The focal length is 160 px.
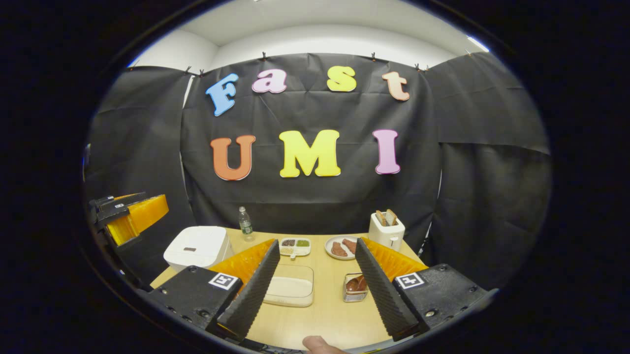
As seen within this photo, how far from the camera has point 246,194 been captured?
910 millimetres

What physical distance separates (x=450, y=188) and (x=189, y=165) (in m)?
1.718

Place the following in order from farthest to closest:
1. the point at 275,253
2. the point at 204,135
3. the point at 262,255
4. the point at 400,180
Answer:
the point at 400,180
the point at 204,135
the point at 275,253
the point at 262,255

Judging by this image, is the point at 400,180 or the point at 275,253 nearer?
the point at 275,253

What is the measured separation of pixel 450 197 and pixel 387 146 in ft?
2.026

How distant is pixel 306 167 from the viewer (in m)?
0.936

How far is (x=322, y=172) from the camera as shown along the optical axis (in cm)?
94.3

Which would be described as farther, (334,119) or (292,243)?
(334,119)

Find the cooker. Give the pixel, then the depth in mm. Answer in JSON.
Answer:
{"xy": [198, 247], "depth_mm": 393}

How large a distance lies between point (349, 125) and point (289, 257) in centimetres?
91.2

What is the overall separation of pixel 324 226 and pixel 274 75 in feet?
3.904

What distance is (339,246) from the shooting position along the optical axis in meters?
0.734

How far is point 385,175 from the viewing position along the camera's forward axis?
946 mm

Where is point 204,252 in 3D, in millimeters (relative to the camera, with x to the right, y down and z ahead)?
(-380, 280, 378)

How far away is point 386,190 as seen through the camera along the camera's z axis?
3.138 feet

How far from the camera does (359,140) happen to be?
36.91 inches

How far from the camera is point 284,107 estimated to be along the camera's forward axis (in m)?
0.874

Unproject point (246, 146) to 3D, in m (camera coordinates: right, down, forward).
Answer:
(-0.423, -0.225, 0.862)
